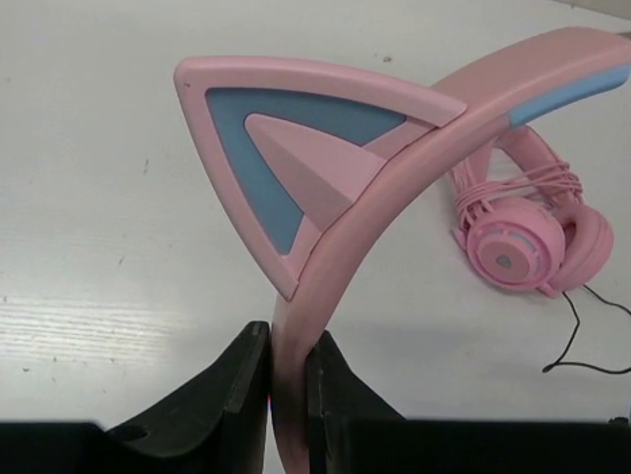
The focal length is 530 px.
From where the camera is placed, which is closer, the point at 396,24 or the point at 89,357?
the point at 89,357

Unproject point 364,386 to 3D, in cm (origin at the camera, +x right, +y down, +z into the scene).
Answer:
(0.9, 2.8, 9.9)

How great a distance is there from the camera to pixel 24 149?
522mm

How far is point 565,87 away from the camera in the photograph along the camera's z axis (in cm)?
9.9

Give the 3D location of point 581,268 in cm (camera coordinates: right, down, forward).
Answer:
(28.5, 3.4, 56.8)

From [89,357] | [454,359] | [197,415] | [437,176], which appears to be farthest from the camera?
[454,359]

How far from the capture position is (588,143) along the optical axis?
2.394 ft

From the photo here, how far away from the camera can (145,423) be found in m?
0.081

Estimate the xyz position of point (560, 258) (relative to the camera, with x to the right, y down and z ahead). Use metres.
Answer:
(0.255, 0.023, 0.555)

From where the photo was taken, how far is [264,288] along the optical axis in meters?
0.557

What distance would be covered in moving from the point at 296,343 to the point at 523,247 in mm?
481

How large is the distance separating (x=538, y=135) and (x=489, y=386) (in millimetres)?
305

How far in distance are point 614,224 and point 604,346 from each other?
0.542 feet

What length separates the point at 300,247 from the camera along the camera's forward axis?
0.114m

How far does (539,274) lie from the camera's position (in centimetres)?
56.6

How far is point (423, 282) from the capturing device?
2.001ft

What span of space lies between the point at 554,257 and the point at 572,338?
0.530 ft

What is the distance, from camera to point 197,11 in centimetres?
61.0

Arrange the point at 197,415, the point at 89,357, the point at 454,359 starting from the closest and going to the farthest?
1. the point at 197,415
2. the point at 89,357
3. the point at 454,359

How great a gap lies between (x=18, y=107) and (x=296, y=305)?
523 millimetres

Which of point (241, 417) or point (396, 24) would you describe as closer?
point (241, 417)

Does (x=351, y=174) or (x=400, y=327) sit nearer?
(x=351, y=174)
